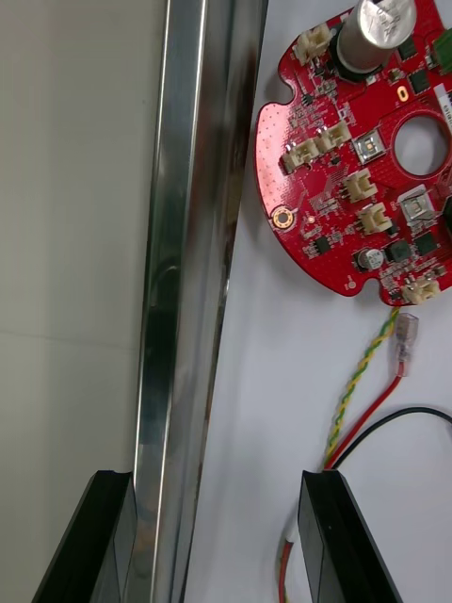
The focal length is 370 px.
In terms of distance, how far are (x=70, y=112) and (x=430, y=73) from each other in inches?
4.58

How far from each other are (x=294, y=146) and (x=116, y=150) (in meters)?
0.06

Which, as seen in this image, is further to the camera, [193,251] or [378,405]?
[378,405]

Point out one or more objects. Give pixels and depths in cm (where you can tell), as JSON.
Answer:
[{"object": "black cable", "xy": [397, 413]}, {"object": "round red circuit board", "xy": [357, 170], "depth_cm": 11.3}, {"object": "metal tray", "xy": [184, 283], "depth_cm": 10.6}]

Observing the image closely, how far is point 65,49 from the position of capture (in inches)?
4.77

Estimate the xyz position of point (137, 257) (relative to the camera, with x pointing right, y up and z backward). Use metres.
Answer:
(-0.029, 0.016, -0.137)

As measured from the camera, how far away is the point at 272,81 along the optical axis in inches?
4.67

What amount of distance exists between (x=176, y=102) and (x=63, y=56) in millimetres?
57

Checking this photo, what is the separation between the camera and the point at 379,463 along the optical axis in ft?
0.49

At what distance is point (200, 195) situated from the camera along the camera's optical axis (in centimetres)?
10.4

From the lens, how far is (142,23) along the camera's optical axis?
11.9cm

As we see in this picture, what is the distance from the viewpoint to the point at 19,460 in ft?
0.53

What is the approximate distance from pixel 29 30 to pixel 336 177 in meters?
0.11

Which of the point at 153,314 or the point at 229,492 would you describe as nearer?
the point at 153,314

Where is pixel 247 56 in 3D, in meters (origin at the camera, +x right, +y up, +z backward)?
(0.009, 0.074, -0.111)

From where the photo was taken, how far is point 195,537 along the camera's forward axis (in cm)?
16.1

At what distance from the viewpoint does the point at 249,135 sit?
123 mm
